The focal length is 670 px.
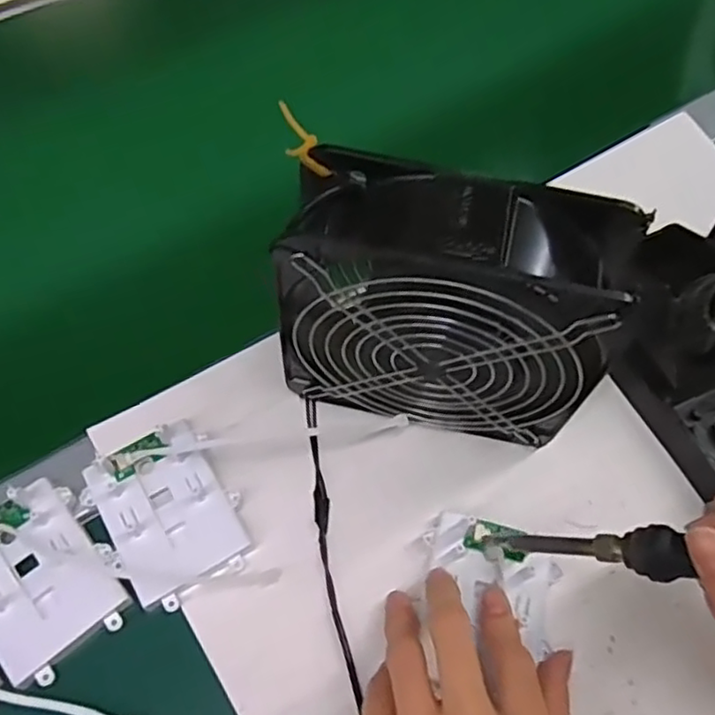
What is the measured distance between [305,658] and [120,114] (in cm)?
62.0

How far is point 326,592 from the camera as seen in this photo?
337mm

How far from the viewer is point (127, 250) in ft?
2.414

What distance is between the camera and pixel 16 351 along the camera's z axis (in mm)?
640

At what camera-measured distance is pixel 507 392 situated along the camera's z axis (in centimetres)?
32.2

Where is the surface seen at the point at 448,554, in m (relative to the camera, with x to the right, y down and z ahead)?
(0.045, 0.098, 0.334)

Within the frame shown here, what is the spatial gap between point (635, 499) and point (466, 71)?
868 millimetres

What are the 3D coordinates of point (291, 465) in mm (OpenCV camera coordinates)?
(-36, 59, 370)

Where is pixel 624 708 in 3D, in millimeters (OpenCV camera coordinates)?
(125, 165, 315)

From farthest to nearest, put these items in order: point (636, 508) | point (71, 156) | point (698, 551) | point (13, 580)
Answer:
point (71, 156) → point (636, 508) → point (13, 580) → point (698, 551)

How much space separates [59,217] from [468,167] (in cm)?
68.8

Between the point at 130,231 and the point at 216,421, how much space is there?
1.435ft

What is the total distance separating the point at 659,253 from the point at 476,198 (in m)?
0.186

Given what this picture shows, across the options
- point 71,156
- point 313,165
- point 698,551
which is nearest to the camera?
point 698,551

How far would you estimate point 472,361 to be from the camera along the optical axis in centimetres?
30.8

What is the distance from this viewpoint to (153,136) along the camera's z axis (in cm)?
75.8

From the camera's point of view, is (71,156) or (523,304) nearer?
(523,304)

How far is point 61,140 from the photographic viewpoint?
0.684 meters

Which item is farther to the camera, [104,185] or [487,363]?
[104,185]

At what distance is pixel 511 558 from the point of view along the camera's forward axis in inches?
13.32

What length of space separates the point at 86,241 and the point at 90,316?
0.261 feet

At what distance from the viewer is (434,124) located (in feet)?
3.635

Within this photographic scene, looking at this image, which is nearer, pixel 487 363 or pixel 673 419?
pixel 487 363
